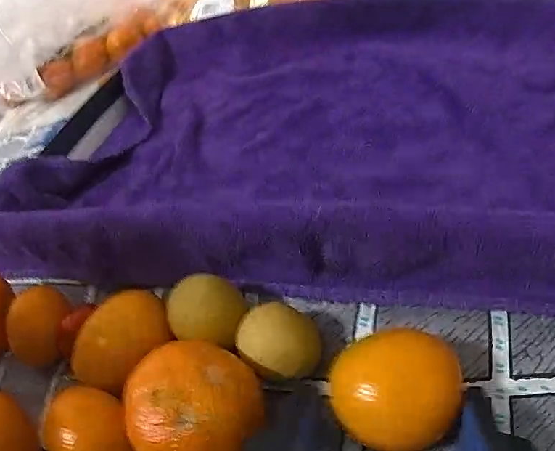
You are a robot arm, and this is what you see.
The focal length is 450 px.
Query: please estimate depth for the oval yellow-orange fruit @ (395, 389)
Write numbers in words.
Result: Ninety-eight millimetres.
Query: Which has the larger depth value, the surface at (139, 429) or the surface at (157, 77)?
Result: The surface at (157, 77).
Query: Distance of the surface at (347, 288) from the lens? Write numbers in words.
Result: One hundred forty millimetres.
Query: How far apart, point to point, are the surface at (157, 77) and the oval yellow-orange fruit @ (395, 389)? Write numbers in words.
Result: Two hundred eighty-one millimetres.
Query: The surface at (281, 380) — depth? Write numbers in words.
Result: One hundred twenty-nine millimetres.
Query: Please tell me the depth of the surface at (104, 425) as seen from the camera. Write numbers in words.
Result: One hundred eighteen millimetres.
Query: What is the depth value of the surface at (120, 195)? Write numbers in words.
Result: Two hundred twenty-eight millimetres.
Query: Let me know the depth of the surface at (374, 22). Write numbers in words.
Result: Two hundred sixty-four millimetres.
